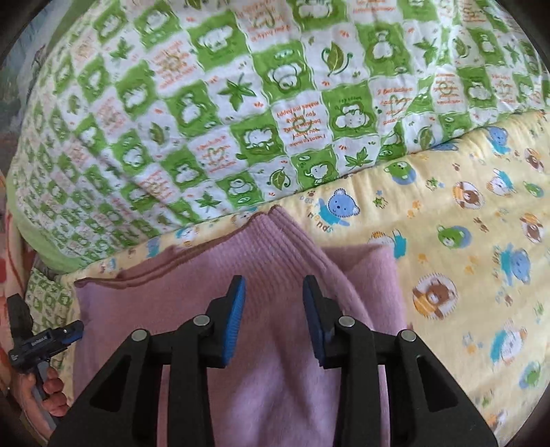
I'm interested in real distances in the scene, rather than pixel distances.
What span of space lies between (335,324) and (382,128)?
0.155 metres

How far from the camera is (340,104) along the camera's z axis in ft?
0.457

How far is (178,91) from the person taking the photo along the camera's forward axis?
0.133 meters

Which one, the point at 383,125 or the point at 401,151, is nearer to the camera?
the point at 383,125

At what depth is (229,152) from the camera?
17.6 centimetres

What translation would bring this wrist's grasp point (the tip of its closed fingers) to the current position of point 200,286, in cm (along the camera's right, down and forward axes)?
(-6.6, 1.6, 4.8)

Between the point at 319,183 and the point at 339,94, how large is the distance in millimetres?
87

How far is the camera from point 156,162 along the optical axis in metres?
0.179

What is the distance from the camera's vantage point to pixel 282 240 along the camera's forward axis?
0.166m

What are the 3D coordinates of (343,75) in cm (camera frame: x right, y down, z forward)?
(5.3, -11.5, 12.3)

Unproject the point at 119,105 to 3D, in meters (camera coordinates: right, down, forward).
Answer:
(-0.141, -0.112, 0.131)

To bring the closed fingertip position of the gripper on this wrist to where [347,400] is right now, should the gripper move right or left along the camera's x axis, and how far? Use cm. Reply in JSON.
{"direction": "right", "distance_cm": 2.0}

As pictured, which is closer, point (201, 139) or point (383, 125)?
point (383, 125)

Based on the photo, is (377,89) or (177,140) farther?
(177,140)

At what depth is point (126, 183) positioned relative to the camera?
0.192 meters

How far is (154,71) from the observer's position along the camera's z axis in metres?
0.119

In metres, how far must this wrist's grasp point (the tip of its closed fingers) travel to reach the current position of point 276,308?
0.020

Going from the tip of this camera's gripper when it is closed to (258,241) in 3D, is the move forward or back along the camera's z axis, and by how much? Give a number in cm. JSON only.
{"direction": "forward", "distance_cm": 4.7}

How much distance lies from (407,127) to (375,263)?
5.32 inches

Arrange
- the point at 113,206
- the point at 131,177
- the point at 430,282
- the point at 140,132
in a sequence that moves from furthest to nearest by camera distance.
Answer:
the point at 113,206 → the point at 131,177 → the point at 140,132 → the point at 430,282

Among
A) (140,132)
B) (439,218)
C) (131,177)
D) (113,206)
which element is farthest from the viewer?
(113,206)

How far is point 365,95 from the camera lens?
0.130m

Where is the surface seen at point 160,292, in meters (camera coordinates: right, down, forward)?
(-0.119, 0.068, 0.193)

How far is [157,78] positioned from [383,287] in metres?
0.225

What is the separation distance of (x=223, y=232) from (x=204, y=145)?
9.1cm

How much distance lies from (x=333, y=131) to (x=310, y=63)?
60 mm

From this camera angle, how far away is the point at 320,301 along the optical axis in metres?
0.091
